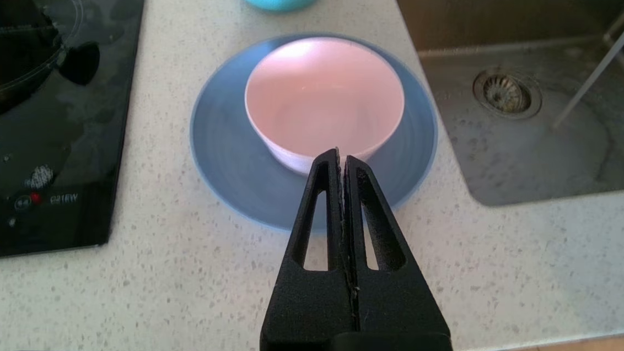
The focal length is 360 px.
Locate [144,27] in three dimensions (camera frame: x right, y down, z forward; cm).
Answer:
(-18.0, -15.8, 37.7)

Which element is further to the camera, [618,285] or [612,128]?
[612,128]

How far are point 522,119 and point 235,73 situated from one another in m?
0.52

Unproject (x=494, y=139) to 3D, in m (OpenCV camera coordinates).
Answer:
(0.299, -0.059, 0.594)

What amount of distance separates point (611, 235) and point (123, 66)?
449mm

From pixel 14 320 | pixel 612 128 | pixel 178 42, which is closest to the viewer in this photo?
pixel 14 320

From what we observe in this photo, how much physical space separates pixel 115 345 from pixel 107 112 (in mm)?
200

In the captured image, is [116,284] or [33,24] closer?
[116,284]

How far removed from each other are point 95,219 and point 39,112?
0.430ft

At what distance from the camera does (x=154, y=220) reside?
0.28 m

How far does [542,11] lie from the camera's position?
2.085 ft

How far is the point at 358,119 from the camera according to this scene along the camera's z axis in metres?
0.30

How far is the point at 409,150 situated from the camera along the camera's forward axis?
0.908ft

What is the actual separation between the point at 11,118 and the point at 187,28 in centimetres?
18.5

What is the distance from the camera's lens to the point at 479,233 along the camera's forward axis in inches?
10.86

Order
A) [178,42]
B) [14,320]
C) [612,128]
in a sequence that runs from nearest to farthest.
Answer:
[14,320]
[178,42]
[612,128]

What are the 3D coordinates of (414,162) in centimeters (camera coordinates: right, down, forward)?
(7.6, -0.9, 26.9)

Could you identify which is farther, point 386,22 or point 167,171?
point 386,22

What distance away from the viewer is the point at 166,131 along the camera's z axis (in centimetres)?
31.5

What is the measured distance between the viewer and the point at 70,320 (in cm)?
24.0

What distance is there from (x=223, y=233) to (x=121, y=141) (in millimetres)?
127

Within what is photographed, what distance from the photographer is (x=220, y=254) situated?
0.872 feet

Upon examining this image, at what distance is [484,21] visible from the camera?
0.64 meters
